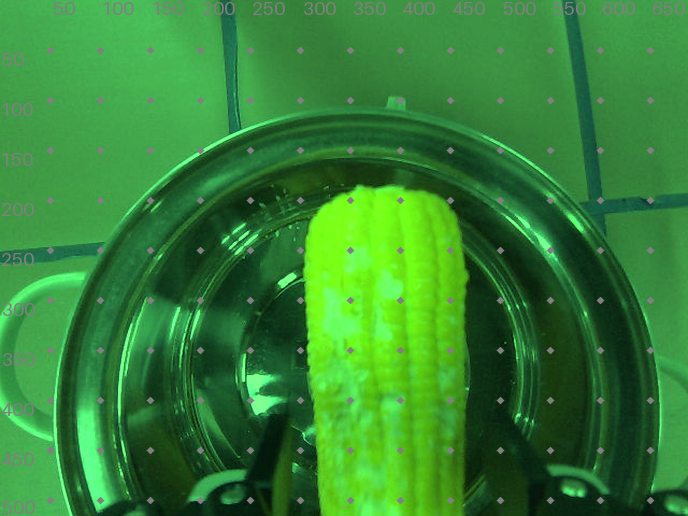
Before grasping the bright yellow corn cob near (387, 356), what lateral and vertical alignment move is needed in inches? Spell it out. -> Zero inches to the right, one inch up
